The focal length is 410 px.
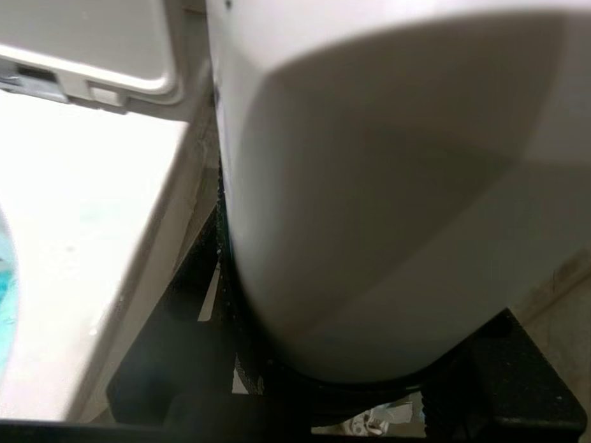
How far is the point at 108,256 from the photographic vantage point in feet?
0.929

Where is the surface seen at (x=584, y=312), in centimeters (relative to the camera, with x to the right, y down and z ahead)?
(53.5, 16.8, 76.4)

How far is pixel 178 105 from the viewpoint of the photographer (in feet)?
1.011

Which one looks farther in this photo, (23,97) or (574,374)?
(574,374)

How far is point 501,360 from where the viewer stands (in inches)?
3.07

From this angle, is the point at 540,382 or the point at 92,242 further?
the point at 92,242

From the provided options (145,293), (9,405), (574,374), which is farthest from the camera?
(574,374)

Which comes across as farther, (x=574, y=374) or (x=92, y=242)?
(x=574, y=374)

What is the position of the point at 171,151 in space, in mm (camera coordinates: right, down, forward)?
(-94, -53, 308)

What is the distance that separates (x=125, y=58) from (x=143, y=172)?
80mm

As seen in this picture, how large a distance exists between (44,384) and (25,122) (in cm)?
18.5

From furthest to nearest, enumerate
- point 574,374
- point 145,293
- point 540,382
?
point 574,374
point 145,293
point 540,382

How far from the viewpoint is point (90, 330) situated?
0.270 m

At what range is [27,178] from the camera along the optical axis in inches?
11.28

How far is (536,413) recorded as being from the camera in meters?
0.069

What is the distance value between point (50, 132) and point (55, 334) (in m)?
0.145

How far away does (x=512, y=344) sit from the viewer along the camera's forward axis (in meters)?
0.082

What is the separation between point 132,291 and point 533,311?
719 mm

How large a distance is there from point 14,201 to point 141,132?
0.327 feet

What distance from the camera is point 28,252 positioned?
275 mm

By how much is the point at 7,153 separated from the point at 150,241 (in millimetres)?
119

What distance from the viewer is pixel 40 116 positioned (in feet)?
0.979

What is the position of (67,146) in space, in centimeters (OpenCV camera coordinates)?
(-16.6, -5.4, 29.6)
